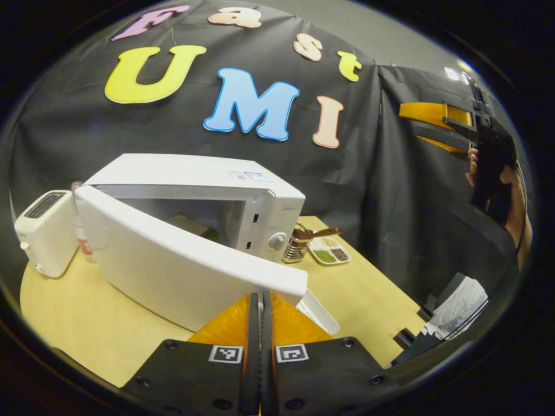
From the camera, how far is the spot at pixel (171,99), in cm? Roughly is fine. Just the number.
44
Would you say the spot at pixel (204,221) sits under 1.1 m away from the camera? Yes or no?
Yes
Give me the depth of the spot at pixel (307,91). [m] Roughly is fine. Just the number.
0.68
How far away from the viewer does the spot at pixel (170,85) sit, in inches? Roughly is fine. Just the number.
16
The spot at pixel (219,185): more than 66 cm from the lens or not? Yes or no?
No
